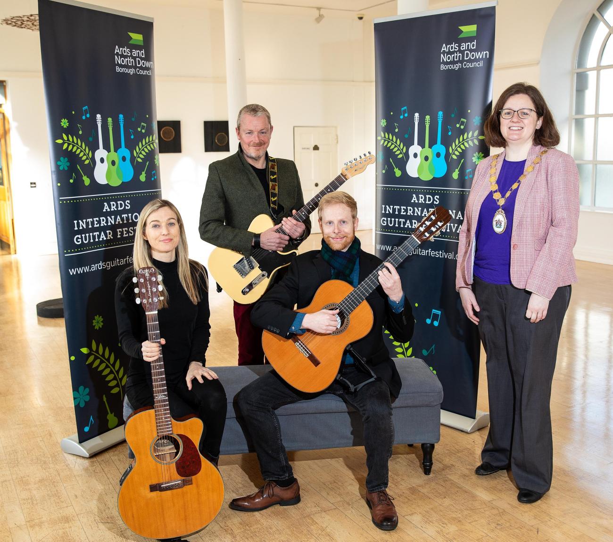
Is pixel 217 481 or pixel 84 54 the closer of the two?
pixel 217 481

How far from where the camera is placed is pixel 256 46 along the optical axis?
37.3 ft

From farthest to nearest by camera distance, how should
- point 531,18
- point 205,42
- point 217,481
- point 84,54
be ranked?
1. point 205,42
2. point 531,18
3. point 84,54
4. point 217,481

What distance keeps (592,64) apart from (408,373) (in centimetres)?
767

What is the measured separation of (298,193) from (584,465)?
2.05 m

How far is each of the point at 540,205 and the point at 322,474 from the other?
1.61 m

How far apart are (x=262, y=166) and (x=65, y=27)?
119 cm

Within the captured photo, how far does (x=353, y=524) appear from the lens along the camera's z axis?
2611mm

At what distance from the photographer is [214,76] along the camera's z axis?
11102 millimetres

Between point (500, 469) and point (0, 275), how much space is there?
7.57 metres

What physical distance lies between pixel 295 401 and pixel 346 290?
1.81 ft

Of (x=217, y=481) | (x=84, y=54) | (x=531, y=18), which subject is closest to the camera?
(x=217, y=481)

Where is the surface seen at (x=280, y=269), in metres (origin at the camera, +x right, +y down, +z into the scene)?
(-0.14, -0.01, 3.40)

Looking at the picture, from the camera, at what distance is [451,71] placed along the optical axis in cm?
330

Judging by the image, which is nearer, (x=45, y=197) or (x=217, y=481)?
(x=217, y=481)

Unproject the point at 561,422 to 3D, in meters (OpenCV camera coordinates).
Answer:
(1.46, 0.87, 3.59)

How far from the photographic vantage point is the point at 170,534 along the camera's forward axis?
8.13ft

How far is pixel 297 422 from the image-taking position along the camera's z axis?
2924mm

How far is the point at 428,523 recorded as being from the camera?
8.53 feet

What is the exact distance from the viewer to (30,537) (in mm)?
2574

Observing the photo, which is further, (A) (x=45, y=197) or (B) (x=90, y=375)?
(A) (x=45, y=197)

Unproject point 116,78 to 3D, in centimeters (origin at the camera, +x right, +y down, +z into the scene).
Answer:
(-100, -102, 330)

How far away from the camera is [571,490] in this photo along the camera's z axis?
112 inches
